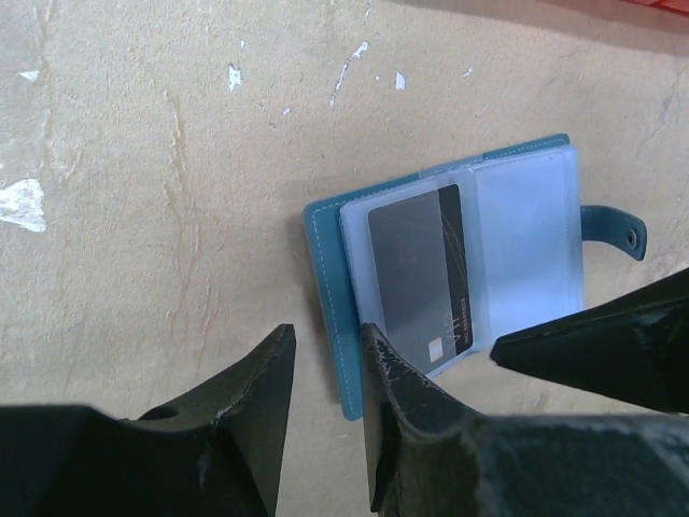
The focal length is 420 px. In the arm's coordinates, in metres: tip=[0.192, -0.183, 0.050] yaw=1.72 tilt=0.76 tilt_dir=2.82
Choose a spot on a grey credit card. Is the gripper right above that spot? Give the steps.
Grey credit card: pixel (417, 236)
Spot straight below the gripper: (294, 304)
Gap right in the picture ≈ 0.051 m
Gap up in the picture ≈ 0.030 m
Picture right, in the arm's axes = (cos(yaw), sin(yaw)) = (cos(1.72), sin(1.72)) = (-0.149, 0.989)
Picture up, in the arm's axes = (-sin(yaw), cos(yaw)) = (-0.989, -0.149)
Move = gap right × picture right + gap up × picture up = 0.051 × (-0.149, 0.989) + 0.030 × (-0.989, -0.149) = (-0.037, 0.046) m
Target = tip + move = (0.192, -0.183) + (-0.037, 0.046) = (0.155, -0.137) m
Length of the move = √((-0.037)² + 0.046²) = 0.059 m
Lined up (within 0.02 m)? 0.059 ≥ 0.02, so no
